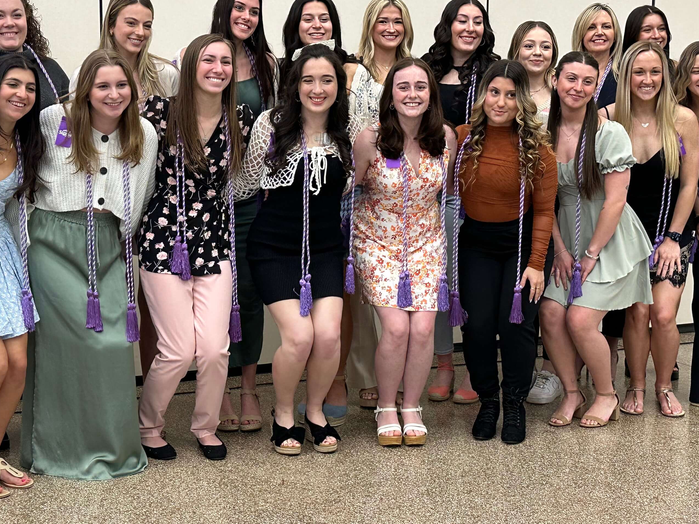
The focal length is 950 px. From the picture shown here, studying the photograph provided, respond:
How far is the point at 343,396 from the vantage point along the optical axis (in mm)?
4124

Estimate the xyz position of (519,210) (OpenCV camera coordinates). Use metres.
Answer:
(0.68, -0.21, 3.83)

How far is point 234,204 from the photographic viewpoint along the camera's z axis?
381 centimetres

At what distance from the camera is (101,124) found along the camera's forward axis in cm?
338

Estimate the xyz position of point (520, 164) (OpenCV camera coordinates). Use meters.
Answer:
(0.67, -0.39, 3.79)

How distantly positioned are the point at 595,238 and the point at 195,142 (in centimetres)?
170

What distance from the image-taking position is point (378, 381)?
3.86 m

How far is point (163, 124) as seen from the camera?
11.7 feet

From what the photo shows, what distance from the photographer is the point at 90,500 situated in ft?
10.6

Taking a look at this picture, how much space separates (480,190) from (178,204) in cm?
120

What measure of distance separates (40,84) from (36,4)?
0.90m

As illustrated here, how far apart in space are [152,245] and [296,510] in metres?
1.12

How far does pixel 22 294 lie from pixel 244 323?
3.31ft

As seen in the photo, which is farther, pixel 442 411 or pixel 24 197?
pixel 442 411

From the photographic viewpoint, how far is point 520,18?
5508mm

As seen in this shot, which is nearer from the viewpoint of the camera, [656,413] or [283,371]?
[283,371]

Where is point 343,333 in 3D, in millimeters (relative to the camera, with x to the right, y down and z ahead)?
(-29, 305, 4116)

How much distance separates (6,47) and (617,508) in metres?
2.79

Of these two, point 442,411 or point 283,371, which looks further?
point 442,411

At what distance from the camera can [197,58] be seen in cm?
346

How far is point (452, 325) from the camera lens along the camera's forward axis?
13.5ft
